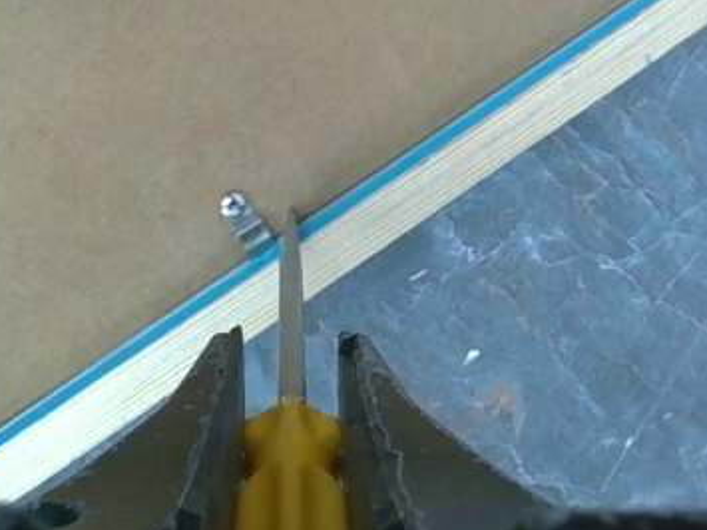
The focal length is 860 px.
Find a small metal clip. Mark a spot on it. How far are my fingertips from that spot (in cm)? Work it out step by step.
Where the fingertips would meet: pixel (295, 353), depth ≈ 15.0 cm
Small metal clip: pixel (253, 232), depth ≈ 22.3 cm
Ahead = object depth - fingertip depth = 22.3 - 15.0 = 7.3 cm
Right of the fingertips ≈ -1.1 cm
Down from the fingertips ≈ -2.3 cm
Distance = sqrt(ahead^2 + right^2 + down^2) = sqrt(7.3^2 + (-1.1)^2 + (-2.3)^2) = 7.7 cm
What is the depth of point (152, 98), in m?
0.207
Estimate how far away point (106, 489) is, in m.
0.081
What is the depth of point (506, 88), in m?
0.232
